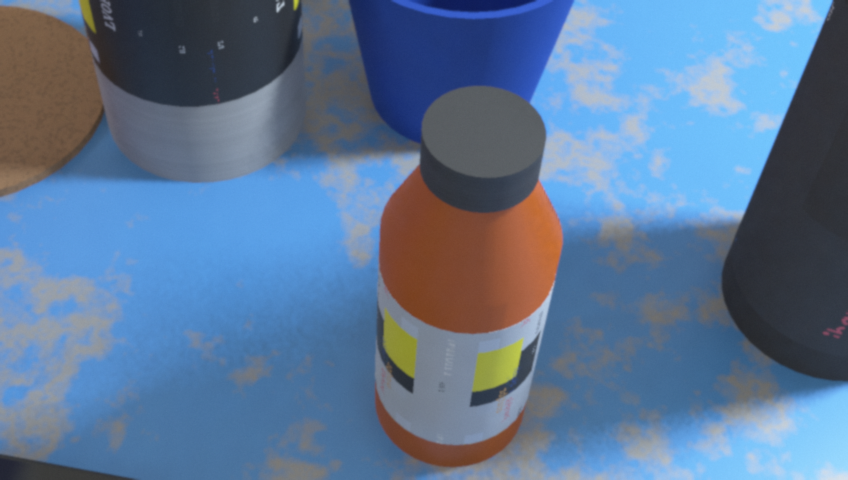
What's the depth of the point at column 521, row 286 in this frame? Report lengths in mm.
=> 299 mm.
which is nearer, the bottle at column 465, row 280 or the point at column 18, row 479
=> The bottle at column 465, row 280.
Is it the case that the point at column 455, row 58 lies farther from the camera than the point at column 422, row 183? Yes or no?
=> Yes.
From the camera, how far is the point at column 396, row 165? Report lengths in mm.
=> 444 mm.
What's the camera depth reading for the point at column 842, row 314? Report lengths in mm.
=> 366 mm.
